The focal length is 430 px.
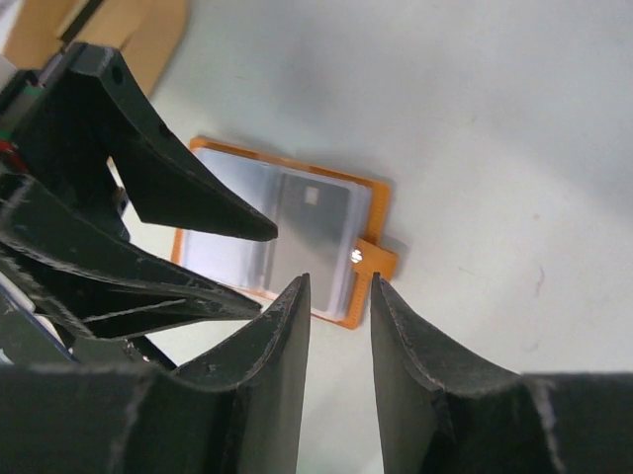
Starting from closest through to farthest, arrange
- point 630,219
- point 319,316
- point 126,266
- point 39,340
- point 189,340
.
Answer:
1. point 126,266
2. point 630,219
3. point 319,316
4. point 189,340
5. point 39,340

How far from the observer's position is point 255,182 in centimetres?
29.9

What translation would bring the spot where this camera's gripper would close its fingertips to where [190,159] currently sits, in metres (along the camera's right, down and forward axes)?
(-0.069, -0.055, 0.062)

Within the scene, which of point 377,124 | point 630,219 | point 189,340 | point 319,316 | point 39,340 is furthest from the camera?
point 39,340

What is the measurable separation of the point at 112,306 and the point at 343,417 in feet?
0.625

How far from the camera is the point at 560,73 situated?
228 millimetres

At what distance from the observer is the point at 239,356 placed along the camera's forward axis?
0.081 m

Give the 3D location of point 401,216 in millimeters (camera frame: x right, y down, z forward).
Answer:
(55, -13, 275)

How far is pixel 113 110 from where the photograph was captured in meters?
0.178

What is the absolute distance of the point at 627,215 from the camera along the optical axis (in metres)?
0.224

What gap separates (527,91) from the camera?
23.6cm

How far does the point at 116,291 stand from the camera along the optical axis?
19.3 cm

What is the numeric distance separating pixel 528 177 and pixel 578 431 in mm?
242

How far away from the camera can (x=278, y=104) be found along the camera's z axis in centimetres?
29.8

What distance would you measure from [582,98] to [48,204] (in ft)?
0.845

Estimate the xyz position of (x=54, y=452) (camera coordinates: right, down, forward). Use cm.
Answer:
(-1.8, 1.5, 3.1)

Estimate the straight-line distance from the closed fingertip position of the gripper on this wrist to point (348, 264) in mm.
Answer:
133

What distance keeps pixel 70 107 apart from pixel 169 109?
0.169 metres

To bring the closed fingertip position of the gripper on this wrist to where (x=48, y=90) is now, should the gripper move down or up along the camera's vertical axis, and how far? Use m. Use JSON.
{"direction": "up", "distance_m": 0.070}

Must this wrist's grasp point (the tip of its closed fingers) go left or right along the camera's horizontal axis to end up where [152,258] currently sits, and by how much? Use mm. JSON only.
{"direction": "left", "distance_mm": 76}

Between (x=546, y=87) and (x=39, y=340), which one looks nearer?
(x=546, y=87)

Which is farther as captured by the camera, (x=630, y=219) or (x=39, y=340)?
(x=39, y=340)

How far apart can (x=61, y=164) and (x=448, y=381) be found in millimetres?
167

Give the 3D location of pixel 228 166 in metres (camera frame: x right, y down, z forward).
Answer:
(-0.061, -0.050, 0.307)

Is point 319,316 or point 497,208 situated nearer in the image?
point 497,208

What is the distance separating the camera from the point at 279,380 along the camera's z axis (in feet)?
0.245

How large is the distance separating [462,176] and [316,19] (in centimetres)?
14.0
